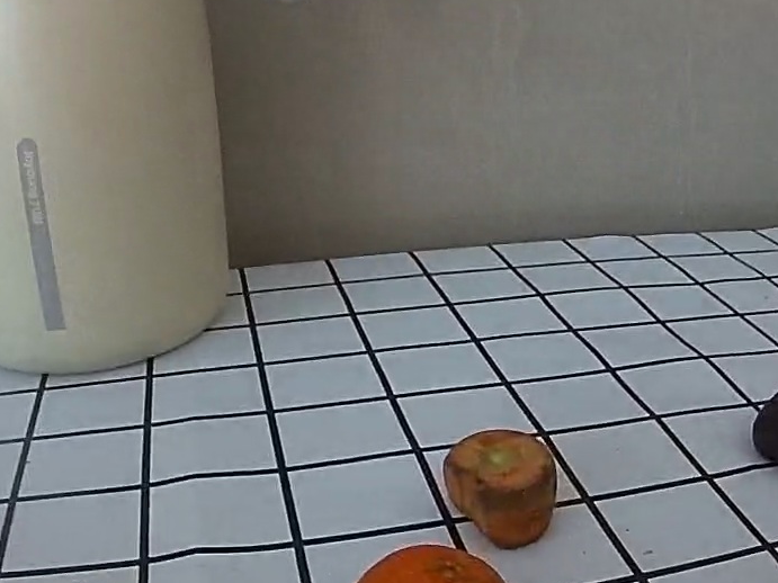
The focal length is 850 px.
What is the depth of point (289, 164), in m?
0.46
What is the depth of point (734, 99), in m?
0.48
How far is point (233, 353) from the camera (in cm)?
36.0
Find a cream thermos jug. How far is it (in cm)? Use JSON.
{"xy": [62, 38], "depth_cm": 28.4}
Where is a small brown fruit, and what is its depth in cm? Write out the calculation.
Location: (500, 476)
Opposite edges: (463, 439), (549, 524)
Size in the image = √((549 - 463)² + (524 - 439)²) = 121 px
Physical size ≈ 3.6 cm
Depth = focal length · physical size / size in the image = 850 · 3.6 / 121 = 25.3 cm
